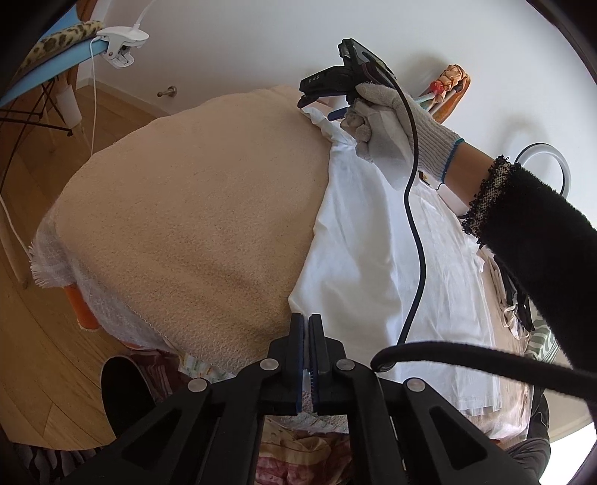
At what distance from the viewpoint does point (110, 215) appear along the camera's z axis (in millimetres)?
109

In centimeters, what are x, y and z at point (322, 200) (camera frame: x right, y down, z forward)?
(2.1, -5.7, 22.1)

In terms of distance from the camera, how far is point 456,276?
0.308 m

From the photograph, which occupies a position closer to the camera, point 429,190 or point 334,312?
point 334,312

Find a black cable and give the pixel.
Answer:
(413, 223)

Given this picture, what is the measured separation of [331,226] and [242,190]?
0.080 meters

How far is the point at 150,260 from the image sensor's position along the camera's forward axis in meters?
0.112

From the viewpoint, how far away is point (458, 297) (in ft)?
0.900

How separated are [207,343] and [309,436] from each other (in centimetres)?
47.3

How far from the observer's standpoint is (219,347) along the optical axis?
108mm

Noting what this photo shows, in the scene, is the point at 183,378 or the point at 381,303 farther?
the point at 183,378

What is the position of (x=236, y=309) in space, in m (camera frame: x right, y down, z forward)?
(-0.037, 0.029, 0.124)

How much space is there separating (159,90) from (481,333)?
1197 mm

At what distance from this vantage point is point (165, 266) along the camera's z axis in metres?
0.116

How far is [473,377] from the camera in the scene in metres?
0.198

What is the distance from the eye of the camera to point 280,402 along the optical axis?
2.43 inches

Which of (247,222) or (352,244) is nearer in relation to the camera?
(247,222)

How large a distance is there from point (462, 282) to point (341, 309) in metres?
0.297
